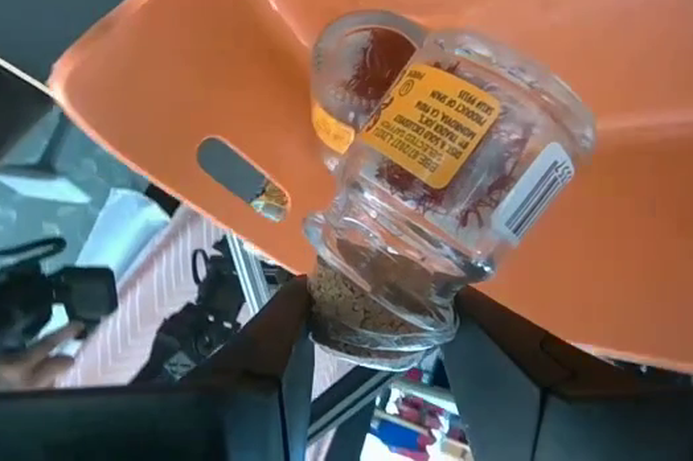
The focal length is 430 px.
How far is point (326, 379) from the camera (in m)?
0.34
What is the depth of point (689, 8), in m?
0.11
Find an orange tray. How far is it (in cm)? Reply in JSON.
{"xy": [631, 271], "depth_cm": 14.3}
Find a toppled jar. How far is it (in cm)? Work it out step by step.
Position in the image: (468, 149)
Endpoints: (351, 146), (501, 256)
Size in the image = √((501 − 351)² + (256 − 146)²) = 186 px
Actual size ≈ 3.9 cm
Distance from the camera = focal length × actual size / size in the image = 430 × 3.9 / 186 = 9.0 cm
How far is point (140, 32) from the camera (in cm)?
10.8
